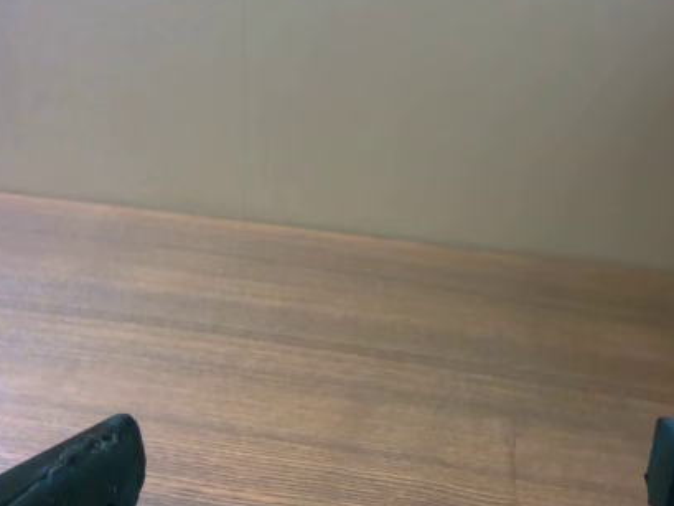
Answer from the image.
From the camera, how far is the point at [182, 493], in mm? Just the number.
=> 310
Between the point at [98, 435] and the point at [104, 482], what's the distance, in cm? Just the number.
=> 0.7
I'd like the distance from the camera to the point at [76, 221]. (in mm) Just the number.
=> 633
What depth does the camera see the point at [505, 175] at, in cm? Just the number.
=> 58.1
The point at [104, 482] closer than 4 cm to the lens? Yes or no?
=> no
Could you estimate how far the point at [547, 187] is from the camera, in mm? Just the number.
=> 577
